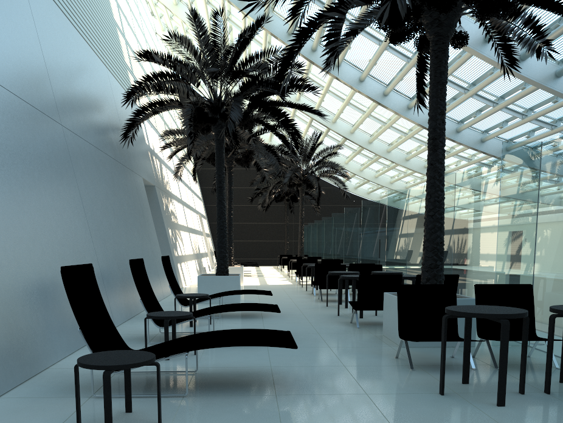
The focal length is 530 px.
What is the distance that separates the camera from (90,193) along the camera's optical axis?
923 centimetres

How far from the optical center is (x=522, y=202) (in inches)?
277

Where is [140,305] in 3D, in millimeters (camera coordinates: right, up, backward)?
(-2882, -1892, -10594)

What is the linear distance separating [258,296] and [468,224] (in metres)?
6.52

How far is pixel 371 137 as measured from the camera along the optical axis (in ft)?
82.0

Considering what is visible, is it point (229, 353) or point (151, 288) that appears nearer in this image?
point (229, 353)

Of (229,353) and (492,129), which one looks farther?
(492,129)

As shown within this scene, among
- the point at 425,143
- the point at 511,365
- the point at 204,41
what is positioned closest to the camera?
the point at 511,365

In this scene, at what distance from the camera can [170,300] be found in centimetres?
1301

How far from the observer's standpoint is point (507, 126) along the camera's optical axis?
17.7m

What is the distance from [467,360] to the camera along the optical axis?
16.3 ft

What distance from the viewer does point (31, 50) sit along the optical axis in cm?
817

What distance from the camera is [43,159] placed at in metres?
7.34

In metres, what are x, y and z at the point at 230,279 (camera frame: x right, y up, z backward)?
(-1.20, -1.59, -12.40)

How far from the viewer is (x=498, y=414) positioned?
158 inches

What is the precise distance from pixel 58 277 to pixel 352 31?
19.5 feet

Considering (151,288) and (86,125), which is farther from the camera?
(86,125)

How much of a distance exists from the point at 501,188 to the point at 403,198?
570 cm

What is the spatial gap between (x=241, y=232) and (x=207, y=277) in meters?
25.3

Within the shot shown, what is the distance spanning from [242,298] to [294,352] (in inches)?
283

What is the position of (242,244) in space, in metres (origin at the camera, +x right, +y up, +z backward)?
(-2.72, -2.35, -37.58)

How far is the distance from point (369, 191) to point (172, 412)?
3380 cm

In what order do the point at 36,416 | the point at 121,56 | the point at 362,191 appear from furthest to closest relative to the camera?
the point at 362,191
the point at 121,56
the point at 36,416
